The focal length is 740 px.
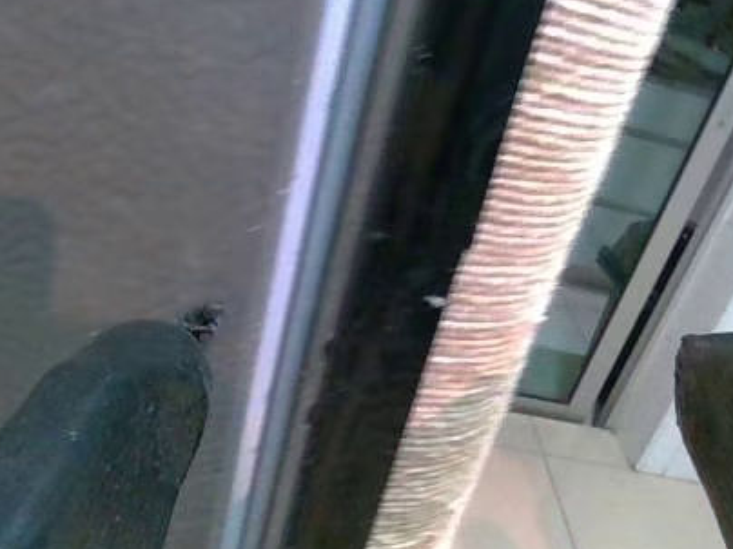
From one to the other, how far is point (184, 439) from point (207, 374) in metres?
0.012

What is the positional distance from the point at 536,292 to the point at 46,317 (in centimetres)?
7.2

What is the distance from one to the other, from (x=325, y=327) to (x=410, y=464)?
0.030 metres

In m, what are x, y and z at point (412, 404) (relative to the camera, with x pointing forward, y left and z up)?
(0.111, -0.007, -0.020)

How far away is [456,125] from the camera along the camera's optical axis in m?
0.088

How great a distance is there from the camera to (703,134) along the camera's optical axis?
1178mm

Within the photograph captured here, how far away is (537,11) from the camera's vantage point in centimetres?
8.1

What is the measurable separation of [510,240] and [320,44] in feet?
0.115

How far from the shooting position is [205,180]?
0.330ft

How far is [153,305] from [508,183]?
0.054 m

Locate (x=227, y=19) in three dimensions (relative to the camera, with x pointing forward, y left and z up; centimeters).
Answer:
(8.9, 1.7, 3.1)

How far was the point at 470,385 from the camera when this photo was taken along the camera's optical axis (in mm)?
113

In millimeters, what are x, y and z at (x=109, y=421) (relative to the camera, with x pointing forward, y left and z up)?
(72, 25, -14)

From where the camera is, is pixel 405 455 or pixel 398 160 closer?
pixel 398 160

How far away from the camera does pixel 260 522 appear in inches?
4.96

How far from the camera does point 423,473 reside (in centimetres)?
12.0

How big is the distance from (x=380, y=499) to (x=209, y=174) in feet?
0.194

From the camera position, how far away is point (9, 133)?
0.313 ft

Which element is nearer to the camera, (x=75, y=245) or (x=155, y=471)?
(x=155, y=471)

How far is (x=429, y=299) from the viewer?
101mm
